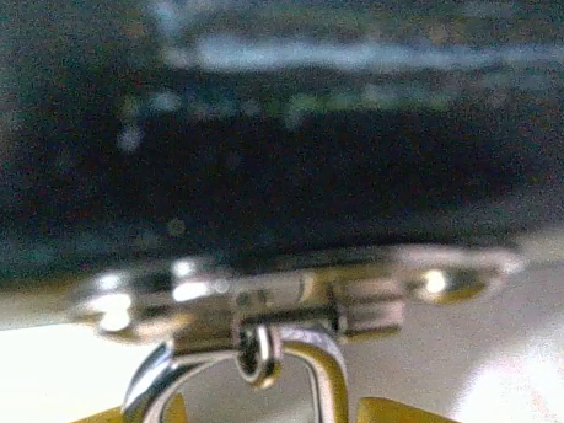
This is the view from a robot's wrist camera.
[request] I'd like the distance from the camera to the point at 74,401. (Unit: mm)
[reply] The depth is 88 millimetres.
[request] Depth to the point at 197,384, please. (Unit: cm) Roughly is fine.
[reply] About 9 centimetres.
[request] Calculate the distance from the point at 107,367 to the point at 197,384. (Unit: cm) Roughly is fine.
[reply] Close to 2 centimetres.
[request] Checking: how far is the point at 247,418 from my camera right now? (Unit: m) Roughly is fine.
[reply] Roughly 0.09 metres from the viewpoint.
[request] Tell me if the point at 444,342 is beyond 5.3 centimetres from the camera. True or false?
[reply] True.
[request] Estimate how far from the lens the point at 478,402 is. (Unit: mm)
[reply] I'd estimate 104 millimetres.
